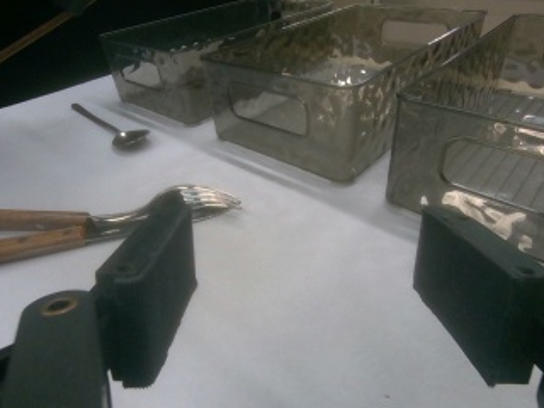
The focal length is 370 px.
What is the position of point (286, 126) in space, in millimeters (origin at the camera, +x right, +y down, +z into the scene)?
(11, -60, 289)

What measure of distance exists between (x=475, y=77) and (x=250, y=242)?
24.9 centimetres

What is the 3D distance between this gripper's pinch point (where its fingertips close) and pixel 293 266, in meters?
0.112

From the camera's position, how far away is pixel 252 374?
6.58 inches

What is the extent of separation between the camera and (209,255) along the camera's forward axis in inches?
9.09

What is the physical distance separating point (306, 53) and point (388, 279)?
31.4 centimetres

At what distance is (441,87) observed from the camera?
0.867 feet

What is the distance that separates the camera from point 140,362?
0.223 feet

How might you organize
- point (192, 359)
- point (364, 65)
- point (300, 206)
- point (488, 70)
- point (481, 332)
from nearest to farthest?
point (481, 332), point (192, 359), point (300, 206), point (488, 70), point (364, 65)

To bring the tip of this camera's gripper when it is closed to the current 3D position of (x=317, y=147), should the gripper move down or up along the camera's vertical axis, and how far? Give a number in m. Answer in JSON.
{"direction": "up", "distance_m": 0.049}

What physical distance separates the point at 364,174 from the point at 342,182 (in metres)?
0.023

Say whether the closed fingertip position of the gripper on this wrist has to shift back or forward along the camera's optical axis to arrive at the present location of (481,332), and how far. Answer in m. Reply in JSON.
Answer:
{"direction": "back", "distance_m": 0.037}

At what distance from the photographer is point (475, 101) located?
346mm

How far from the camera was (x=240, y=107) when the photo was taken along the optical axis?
0.311m

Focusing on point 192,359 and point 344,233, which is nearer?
point 192,359

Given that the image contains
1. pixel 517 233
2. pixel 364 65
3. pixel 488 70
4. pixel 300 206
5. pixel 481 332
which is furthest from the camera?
pixel 364 65

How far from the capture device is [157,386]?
0.165 metres

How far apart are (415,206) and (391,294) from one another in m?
0.071

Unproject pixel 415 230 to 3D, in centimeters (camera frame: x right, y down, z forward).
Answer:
(9.2, 1.7, 23.7)

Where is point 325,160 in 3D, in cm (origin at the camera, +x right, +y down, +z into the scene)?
(4.0, -3.3, 27.8)

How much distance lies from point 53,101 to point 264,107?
13.55 inches

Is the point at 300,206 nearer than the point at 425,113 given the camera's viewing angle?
No

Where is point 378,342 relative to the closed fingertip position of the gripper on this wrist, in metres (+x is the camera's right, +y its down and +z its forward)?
(0.042, 0.060, 0.064)

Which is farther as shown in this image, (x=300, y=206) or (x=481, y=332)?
(x=300, y=206)

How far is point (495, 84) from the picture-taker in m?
0.385

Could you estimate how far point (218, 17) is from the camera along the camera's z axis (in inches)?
20.92

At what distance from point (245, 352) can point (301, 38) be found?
0.352 metres
